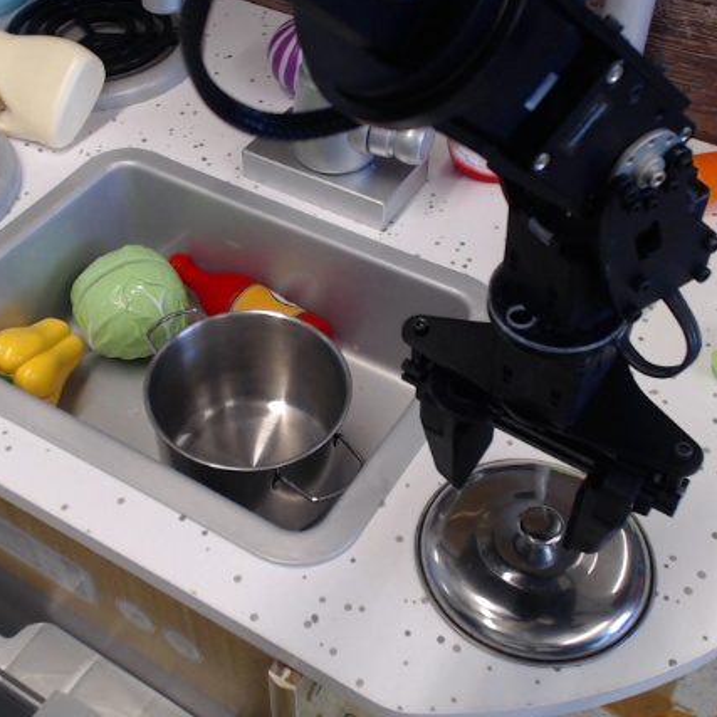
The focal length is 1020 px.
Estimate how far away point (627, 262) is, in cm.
24.8
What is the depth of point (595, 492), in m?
0.320
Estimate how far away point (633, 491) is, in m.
0.313
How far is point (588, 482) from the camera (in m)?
0.324
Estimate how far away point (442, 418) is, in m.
0.344
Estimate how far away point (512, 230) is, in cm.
27.1
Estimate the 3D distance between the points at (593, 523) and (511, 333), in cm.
9.0
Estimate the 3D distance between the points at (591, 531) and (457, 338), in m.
0.078
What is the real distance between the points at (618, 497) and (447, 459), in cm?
6.8
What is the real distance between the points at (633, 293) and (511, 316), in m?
0.036
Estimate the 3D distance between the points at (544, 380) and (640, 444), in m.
0.037
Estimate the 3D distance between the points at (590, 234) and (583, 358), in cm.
3.9
